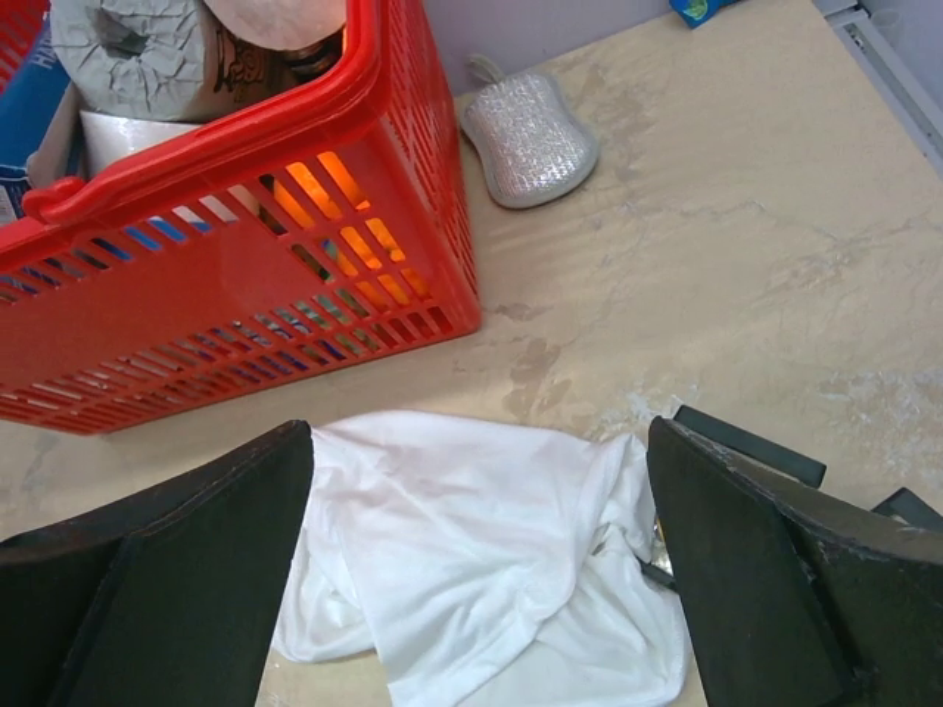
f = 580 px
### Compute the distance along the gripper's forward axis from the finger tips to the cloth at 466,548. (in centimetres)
5.1 centimetres.

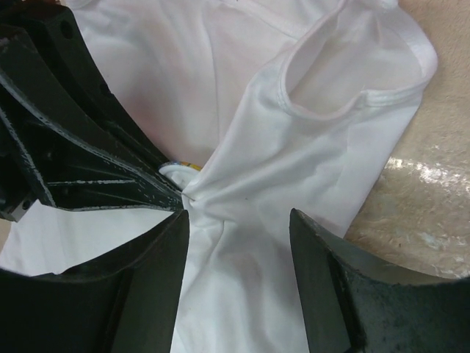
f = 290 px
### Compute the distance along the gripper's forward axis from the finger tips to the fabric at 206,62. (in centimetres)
10.5 centimetres.

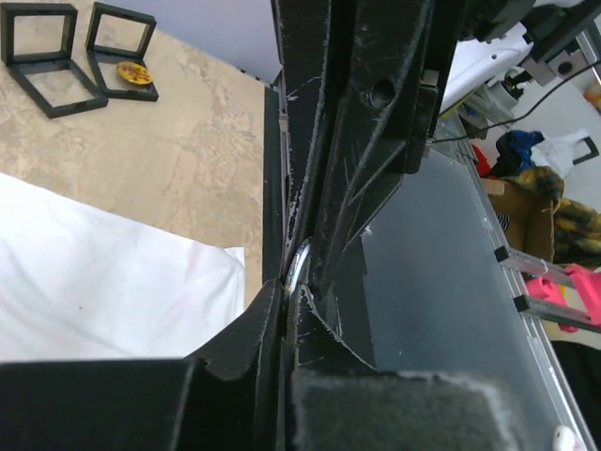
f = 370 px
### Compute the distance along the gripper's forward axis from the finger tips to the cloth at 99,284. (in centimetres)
10.3 centimetres.

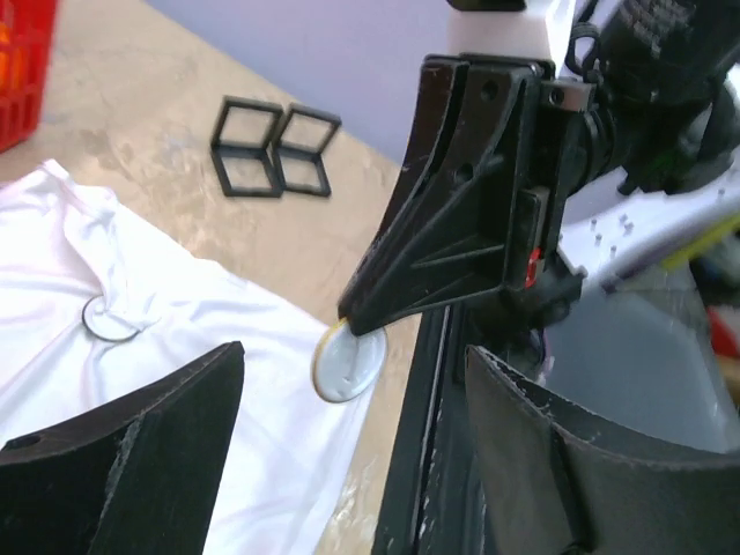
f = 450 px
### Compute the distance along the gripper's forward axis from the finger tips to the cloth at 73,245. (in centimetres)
17.8 centimetres.

